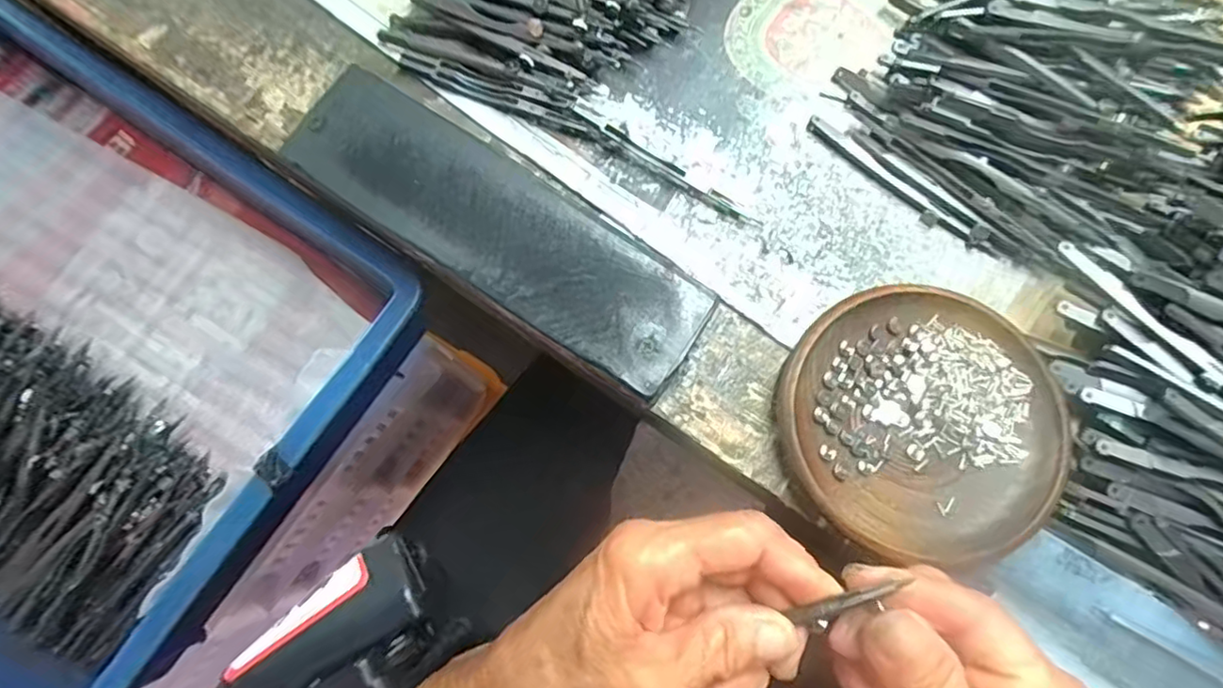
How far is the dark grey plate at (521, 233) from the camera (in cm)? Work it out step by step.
Edge pixels: (313, 105), (686, 353)
Actual size ≈ 20.8 cm
Size in pixels = √((686 − 313)² + (353 − 105)²) = 448 px
Focal length ≈ 620 px
Distance = focal length × actual size ÷ size in pixels = 620 × 20.8 ÷ 448 = 28.8 cm
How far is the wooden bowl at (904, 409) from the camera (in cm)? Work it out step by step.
Edge pixels: (774, 426), (1073, 428)
Actual size ≈ 12.8 cm
Size in pixels = √((1073 − 774)² + (428 − 426)²) = 299 px
Distance = focal length × actual size ÷ size in pixels = 620 × 12.8 ÷ 299 = 26.5 cm
